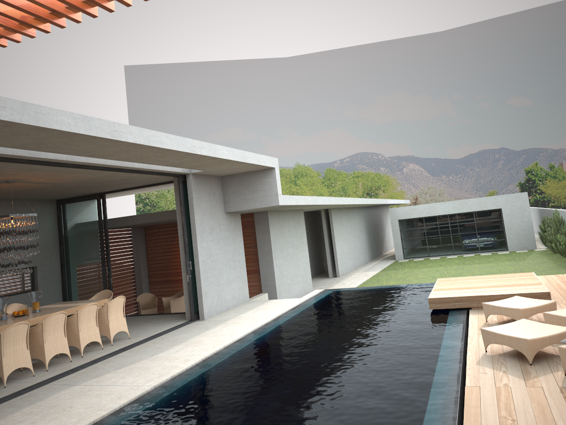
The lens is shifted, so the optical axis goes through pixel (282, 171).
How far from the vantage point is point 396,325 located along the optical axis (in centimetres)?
819

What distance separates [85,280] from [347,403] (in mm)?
9981

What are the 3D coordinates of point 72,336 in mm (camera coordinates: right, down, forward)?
(-3647, 2863, 8470)

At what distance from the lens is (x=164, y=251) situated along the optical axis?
16500 millimetres

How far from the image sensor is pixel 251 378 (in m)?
6.20

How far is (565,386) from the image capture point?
15.6 feet

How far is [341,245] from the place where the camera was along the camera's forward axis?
22029 mm

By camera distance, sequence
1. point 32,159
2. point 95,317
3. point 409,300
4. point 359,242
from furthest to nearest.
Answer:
point 359,242 → point 409,300 → point 95,317 → point 32,159

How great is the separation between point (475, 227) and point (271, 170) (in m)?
16.6

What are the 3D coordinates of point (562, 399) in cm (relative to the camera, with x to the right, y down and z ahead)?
(256, 208, 447)

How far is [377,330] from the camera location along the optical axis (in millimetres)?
7956

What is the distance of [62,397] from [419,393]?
4479 mm

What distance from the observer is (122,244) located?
53.7 ft

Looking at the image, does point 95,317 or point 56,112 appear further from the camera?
point 95,317

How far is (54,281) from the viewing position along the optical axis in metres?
13.1

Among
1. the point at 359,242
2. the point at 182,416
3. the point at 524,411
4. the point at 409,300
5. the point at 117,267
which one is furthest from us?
the point at 359,242

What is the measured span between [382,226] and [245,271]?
20745mm

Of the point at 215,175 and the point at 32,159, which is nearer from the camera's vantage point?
the point at 32,159

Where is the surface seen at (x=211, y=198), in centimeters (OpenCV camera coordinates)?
(-172, 65, 1182)

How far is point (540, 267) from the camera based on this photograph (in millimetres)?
17126

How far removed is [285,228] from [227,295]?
15.0 ft

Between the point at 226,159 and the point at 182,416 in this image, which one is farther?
the point at 226,159

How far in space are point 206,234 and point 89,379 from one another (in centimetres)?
471
